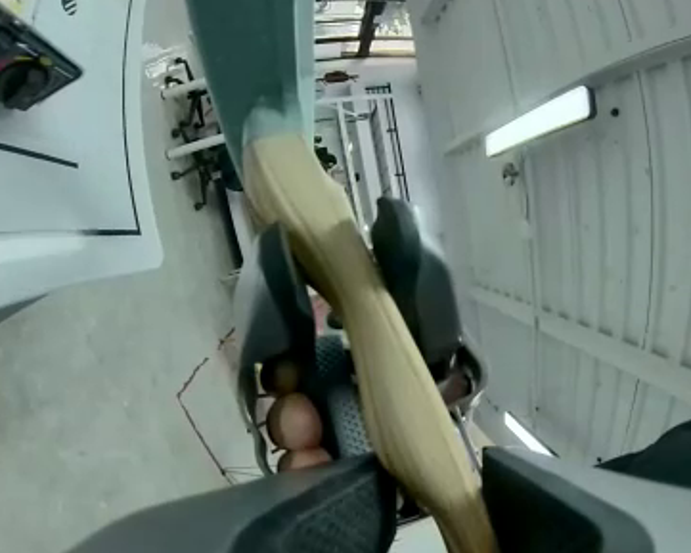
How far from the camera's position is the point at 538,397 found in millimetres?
2557

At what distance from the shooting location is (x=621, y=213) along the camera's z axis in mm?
1343

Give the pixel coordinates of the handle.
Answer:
(379, 362)

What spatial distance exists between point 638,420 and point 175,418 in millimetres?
3111

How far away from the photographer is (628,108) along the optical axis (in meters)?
1.11

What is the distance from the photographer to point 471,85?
270.8 centimetres

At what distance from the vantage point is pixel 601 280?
1.58 metres

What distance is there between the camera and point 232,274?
286.0 centimetres

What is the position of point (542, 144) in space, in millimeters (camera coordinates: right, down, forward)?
(1555, -1176, 1958)

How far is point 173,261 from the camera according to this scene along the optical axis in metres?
2.00

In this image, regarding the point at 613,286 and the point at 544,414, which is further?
the point at 544,414

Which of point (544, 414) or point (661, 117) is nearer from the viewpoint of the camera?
point (661, 117)

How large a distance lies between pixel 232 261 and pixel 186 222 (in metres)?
0.88

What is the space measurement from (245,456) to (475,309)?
126.61 inches

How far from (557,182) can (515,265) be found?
1.03 metres

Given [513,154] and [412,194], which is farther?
[412,194]

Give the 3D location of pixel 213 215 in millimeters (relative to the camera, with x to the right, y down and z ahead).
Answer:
(-1286, -595, 2864)

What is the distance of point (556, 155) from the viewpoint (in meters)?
1.84
